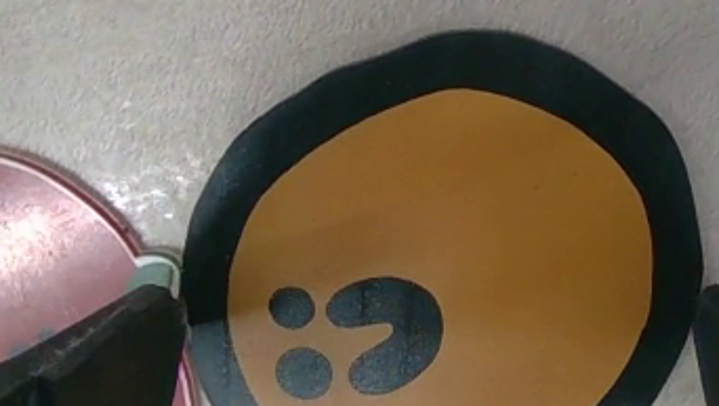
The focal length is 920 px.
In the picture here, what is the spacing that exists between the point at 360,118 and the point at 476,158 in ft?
0.063

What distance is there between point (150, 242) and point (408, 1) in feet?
0.195

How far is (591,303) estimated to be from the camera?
149 millimetres

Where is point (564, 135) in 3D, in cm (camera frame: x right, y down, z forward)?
(3.2, -1.1, 14.2)

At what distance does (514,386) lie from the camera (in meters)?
0.155

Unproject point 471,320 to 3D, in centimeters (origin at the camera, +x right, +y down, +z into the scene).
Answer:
(1.9, 2.0, 15.2)

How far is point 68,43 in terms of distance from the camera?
14.9cm

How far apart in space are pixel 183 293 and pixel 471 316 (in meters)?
0.049

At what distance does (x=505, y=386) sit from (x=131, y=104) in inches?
3.05

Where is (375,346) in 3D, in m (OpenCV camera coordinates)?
(0.003, 0.024, 0.155)

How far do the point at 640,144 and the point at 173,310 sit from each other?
3.10 inches

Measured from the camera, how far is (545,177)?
0.472 feet

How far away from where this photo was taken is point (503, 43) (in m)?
0.139

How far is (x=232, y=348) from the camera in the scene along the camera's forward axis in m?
0.159

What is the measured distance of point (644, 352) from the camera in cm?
15.1

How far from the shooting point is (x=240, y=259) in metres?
0.154

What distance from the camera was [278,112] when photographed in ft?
0.482
